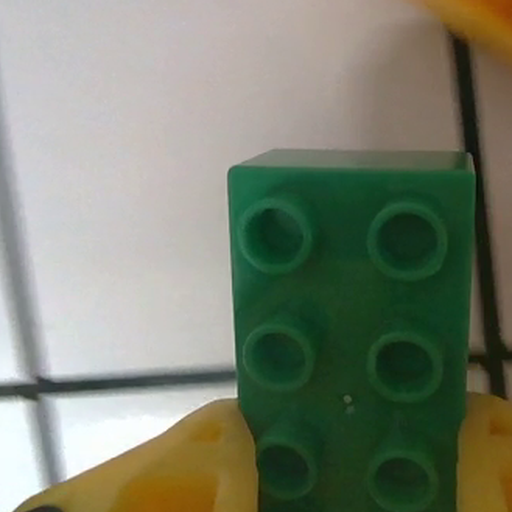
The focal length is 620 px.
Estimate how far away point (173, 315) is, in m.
0.129
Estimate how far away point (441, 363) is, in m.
0.075
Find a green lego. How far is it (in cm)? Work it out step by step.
Position in the image: (352, 240)
Edges: (238, 366), (466, 366)
Apparent size = 466 - 238 = 228 px
Real size ≈ 2.9 cm
Distance from the camera = focal length · real size / apparent size = 620 · 2.9 / 228 = 7.9 cm
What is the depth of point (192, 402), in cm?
13.1
